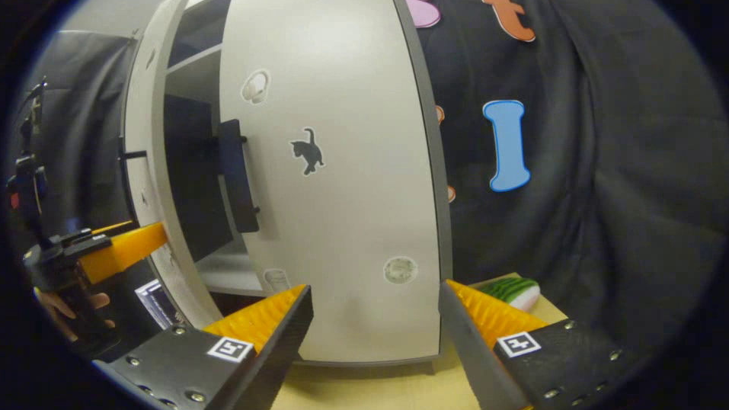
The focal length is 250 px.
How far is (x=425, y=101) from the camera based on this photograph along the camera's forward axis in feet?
0.78

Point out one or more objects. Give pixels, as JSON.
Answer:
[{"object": "wooden table", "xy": [378, 394]}]

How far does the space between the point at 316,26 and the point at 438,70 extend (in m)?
0.45

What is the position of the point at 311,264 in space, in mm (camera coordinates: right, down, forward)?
(-68, 88, 300)

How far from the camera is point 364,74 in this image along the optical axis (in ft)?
0.78

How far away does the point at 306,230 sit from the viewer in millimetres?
288

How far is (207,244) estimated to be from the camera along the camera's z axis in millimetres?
508

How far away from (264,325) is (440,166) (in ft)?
0.78

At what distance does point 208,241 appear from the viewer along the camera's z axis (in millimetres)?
513

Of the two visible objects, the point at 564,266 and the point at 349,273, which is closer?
the point at 349,273

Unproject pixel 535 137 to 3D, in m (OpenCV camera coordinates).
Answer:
(0.522, -0.222, 0.580)

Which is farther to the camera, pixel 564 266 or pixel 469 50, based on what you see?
pixel 564 266

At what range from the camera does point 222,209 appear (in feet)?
1.95

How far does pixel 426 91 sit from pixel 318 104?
0.12 m

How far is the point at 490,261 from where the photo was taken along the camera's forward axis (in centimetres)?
70.8

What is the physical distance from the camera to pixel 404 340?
1.082ft

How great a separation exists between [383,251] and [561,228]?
773 millimetres
